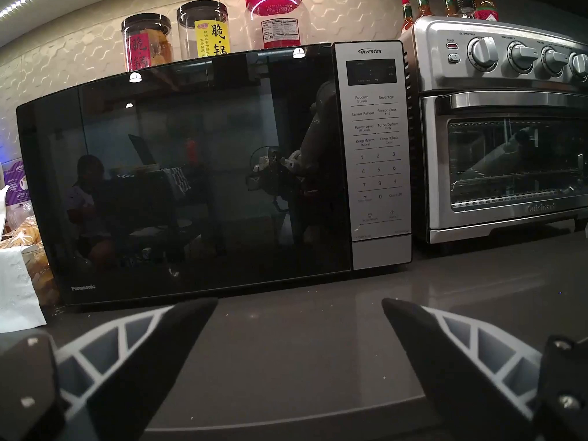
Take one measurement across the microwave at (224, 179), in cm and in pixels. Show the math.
True size: about 28.6 cm
Edges: (207, 57), (239, 286)
Size in the image = sqrt((239 - 207)^2 + (286 - 57)^2) = 231 px
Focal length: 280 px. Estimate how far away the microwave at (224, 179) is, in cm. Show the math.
Depth = focal length * true size / size in the image = 280 * 28.6 / 231 = 34.7 cm
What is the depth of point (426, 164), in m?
0.381
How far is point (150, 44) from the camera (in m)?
0.460
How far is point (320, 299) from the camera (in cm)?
35.1
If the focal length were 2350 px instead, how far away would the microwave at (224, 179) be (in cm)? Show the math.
Depth = focal length * true size / size in the image = 2350 * 28.6 / 231 = 291.0 cm
